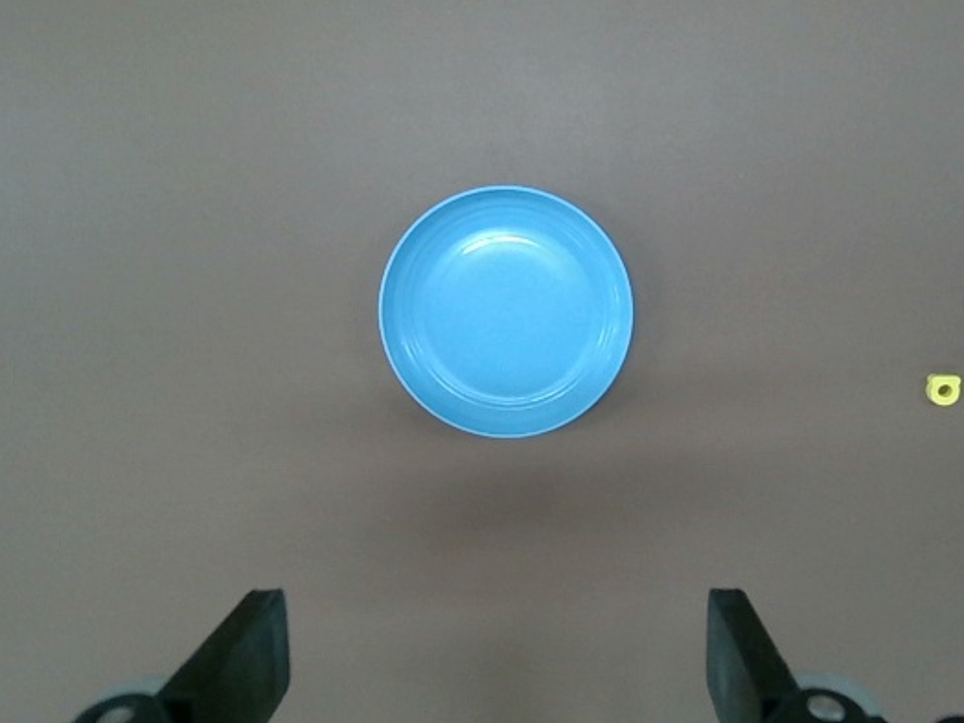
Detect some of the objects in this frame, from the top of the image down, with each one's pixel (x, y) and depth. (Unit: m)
1. blue plate: [506, 311]; 0.572 m
2. yellow letter: [942, 389]; 0.584 m

